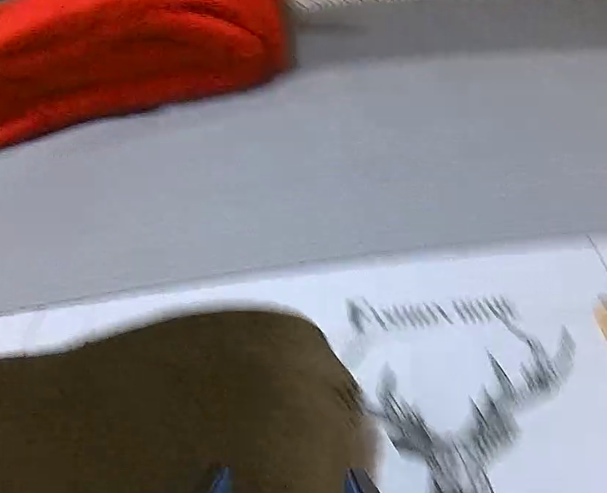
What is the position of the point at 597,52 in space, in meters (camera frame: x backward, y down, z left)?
(-0.834, -0.370, -0.515)

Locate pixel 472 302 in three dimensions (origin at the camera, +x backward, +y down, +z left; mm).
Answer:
(-435, 43, -140)

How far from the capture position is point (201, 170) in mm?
735

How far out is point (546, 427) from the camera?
0.329 m

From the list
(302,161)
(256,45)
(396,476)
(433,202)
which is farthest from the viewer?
(256,45)

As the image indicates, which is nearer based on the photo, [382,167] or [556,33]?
[382,167]

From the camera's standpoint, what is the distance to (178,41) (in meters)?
0.804

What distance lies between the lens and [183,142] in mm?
822

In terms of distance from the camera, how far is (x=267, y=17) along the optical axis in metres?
0.917

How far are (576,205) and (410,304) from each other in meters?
0.219

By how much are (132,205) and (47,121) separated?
370 mm

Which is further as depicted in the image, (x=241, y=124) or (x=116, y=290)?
(x=241, y=124)

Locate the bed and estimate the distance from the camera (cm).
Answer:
(439, 154), 63.4 cm

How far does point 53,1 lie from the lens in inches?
31.57

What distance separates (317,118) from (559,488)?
0.609 m

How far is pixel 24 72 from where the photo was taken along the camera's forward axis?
81.8 cm

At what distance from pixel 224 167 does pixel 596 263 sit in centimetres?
47.6

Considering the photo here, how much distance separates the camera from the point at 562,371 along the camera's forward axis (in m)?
0.361
